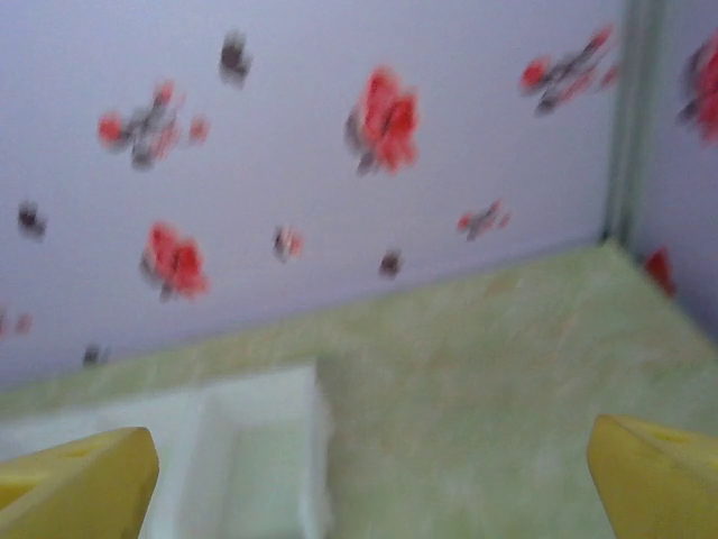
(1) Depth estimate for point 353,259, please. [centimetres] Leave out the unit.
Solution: 61.3
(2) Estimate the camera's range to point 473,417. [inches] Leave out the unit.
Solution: 17.0
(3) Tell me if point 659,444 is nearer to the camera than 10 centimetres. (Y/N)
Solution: Y
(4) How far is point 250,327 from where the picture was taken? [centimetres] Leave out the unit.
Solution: 62.4
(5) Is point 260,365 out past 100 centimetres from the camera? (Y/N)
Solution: N
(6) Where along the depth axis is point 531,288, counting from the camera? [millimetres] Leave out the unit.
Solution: 549
